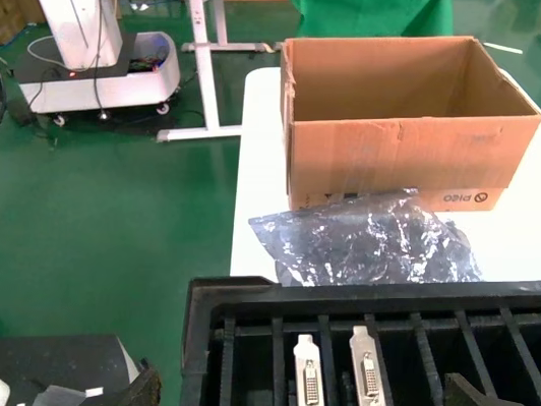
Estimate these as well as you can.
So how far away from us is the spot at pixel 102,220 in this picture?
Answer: 1561 mm
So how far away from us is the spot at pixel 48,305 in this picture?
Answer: 1289 mm
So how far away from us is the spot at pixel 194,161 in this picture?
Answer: 1812 mm
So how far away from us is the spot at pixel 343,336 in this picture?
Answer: 332 mm
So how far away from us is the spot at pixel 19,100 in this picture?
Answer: 2128 mm
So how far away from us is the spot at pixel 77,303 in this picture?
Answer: 1293 mm
